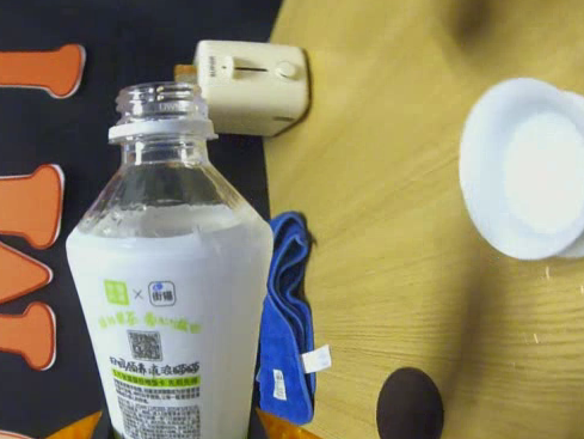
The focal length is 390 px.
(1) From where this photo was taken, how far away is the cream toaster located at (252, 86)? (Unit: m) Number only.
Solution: 0.519
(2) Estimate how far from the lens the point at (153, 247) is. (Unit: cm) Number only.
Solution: 8.1
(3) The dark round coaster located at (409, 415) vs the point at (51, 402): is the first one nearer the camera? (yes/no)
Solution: Yes.
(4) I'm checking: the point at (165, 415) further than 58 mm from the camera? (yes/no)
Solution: Yes.
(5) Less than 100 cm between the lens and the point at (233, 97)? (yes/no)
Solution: Yes.
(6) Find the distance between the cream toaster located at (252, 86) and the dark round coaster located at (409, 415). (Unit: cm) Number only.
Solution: 48.9
